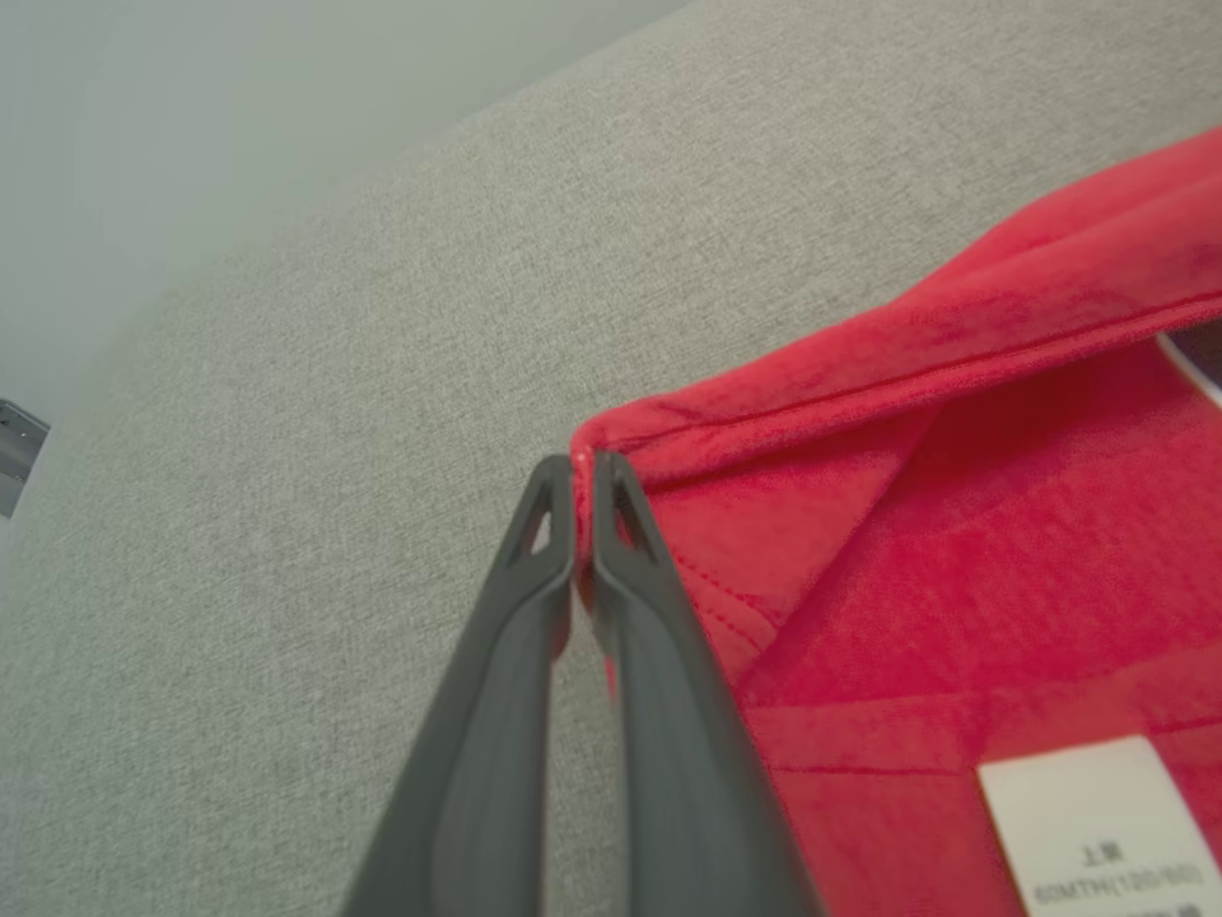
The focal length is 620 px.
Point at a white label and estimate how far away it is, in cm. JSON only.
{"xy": [1108, 851], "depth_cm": 8.7}
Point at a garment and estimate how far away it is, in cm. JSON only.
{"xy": [1011, 507], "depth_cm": 12.9}
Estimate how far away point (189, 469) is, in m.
0.246
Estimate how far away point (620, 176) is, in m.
0.240
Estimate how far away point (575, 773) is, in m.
0.132
